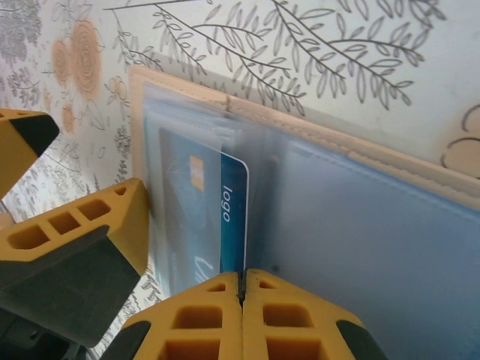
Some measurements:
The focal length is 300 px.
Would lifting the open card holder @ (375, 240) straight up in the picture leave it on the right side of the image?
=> yes
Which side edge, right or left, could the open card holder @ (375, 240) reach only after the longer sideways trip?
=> left
